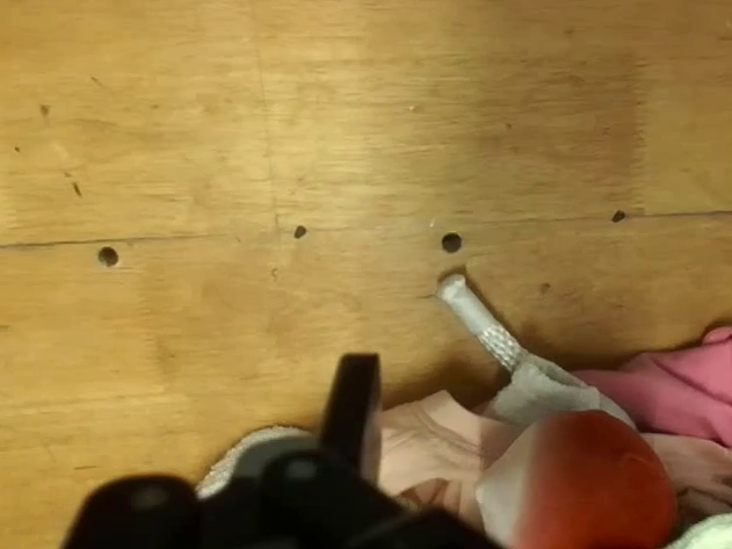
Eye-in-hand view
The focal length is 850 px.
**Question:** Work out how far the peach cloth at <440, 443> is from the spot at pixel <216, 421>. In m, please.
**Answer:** 0.121 m

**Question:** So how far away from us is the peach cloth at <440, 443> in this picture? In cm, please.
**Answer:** 37.4 cm

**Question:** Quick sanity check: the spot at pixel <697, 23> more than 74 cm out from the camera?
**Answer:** no

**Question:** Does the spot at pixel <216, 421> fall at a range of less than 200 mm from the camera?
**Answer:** no

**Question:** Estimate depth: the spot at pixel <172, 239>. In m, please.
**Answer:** 0.407 m

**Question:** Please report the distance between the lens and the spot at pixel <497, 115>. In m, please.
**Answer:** 0.376 m

